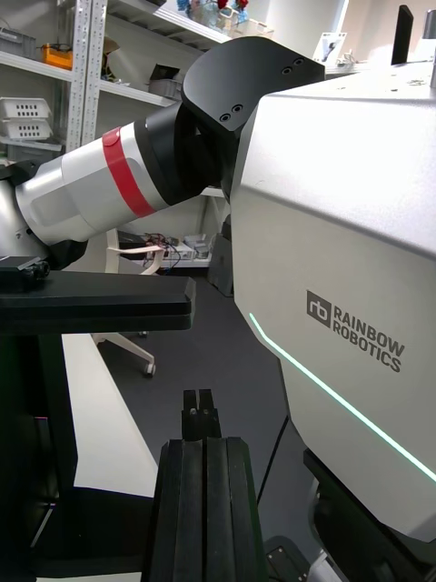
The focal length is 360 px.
Operator: Tell me how much more distant point [249, 389] is than point [276, 67]. I need it in feet.
Robot: My estimate is 6.1ft.
Operator: So is point [259, 380] further from the camera than 20ft, would you say? Answer yes or no.
Robot: No.
Operator: At what distance from the camera does point [378, 108] appear in feet?
Robot: Roughly 0.5ft from the viewpoint.
Operator: What's the camera's distance to point [227, 302] in feet?
Robot: 10.7ft from the camera.
